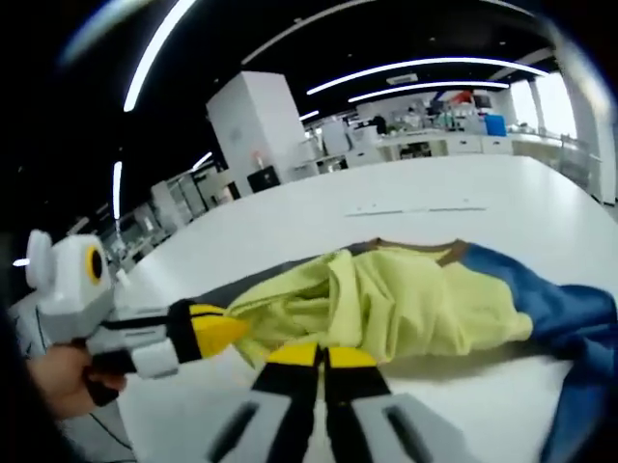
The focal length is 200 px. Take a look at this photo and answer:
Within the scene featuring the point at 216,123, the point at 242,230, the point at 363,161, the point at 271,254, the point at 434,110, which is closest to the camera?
the point at 271,254

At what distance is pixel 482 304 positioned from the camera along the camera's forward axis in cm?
13.7

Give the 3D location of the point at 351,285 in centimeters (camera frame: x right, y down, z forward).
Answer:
(2.3, 2.4, 13.4)

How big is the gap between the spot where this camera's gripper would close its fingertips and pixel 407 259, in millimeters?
73

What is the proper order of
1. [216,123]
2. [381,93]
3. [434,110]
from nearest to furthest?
[216,123]
[434,110]
[381,93]

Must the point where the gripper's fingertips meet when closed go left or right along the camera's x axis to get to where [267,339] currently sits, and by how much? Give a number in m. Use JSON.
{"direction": "left", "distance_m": 0.052}

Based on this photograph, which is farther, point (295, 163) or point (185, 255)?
point (295, 163)

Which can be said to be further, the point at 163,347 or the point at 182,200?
the point at 182,200

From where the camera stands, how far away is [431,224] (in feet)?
0.98

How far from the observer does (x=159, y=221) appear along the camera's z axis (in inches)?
173.28

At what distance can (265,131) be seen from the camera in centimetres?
236.5

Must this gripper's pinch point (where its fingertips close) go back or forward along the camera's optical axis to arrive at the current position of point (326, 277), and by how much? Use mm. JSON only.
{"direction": "forward", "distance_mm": 29}

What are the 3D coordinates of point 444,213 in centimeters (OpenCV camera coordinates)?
(22.8, -6.6, 31.1)

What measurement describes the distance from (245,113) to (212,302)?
2.96 metres

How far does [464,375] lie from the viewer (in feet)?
0.33

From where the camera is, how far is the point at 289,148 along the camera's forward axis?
274.8cm

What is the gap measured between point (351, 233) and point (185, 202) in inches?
250.91

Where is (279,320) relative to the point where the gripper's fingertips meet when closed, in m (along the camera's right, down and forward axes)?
(-0.041, 0.000, 0.023)

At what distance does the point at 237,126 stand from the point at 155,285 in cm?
283.6

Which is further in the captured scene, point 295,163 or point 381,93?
point 381,93

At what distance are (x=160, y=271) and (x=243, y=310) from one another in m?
0.72

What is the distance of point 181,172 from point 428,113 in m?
7.63

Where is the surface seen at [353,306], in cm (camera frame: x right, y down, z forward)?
(2.3, 3.6, 12.5)

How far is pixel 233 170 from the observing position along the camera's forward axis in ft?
9.55

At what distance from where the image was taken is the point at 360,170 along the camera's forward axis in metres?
0.86

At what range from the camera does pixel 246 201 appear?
4.016 ft

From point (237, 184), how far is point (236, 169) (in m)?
0.27
